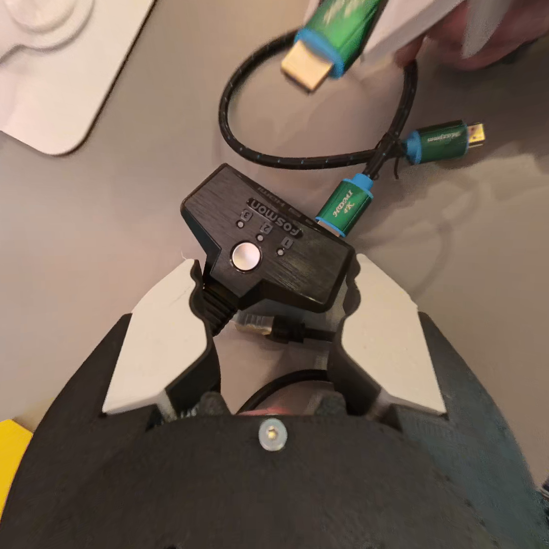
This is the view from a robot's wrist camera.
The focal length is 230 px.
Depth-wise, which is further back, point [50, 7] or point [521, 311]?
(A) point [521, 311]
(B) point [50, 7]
(B) point [50, 7]
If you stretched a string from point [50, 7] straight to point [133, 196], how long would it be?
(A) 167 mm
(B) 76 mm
(A) 167 mm
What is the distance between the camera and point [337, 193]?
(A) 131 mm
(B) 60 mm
(A) 131 mm
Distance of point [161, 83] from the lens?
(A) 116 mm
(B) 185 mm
(B) 185 mm
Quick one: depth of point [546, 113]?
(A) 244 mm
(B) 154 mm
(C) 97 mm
(B) 154 mm
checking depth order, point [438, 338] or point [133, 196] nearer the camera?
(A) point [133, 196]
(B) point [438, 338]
(B) point [438, 338]
